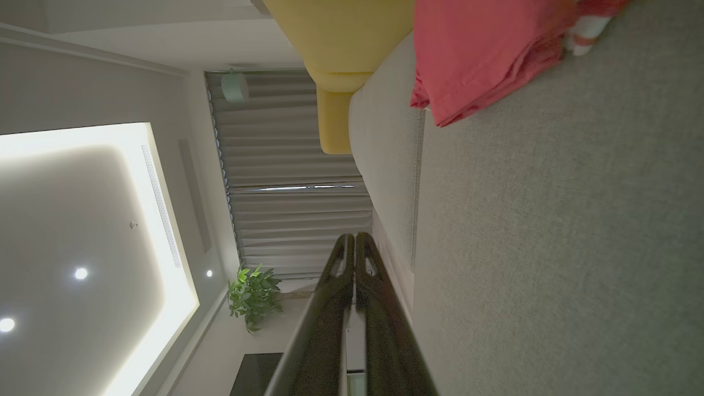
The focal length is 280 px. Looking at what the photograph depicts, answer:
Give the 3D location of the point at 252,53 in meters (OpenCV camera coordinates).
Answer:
(-0.846, -1.231, 2.415)

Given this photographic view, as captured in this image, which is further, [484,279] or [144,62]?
[144,62]

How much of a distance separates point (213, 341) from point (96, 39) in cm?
296.0

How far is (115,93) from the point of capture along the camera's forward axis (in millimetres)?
2327

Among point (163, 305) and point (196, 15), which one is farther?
point (163, 305)

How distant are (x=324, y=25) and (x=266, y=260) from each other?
3918mm

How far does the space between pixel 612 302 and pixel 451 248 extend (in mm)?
153

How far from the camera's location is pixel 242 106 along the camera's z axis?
3.469m

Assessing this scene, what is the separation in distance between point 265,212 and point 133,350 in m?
2.100

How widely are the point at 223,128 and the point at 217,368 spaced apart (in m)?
2.790

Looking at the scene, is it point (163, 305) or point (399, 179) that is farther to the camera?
point (163, 305)

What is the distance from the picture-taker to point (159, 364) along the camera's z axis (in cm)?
244.8

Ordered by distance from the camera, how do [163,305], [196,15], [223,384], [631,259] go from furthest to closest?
[163,305], [223,384], [196,15], [631,259]

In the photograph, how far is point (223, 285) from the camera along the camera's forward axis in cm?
403.8

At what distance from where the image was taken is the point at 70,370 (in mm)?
1844

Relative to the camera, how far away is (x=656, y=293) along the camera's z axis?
9.3 centimetres

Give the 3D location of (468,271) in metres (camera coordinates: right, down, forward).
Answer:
(0.098, 0.062, 0.226)

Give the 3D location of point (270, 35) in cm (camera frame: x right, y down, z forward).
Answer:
(-54.9, -108.4, 190.5)

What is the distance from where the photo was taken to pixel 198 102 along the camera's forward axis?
3395 millimetres

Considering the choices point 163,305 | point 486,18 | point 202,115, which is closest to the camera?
point 486,18

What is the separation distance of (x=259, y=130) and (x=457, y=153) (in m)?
3.637

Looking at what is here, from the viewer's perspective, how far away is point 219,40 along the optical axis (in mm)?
1969

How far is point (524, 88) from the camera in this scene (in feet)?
0.538
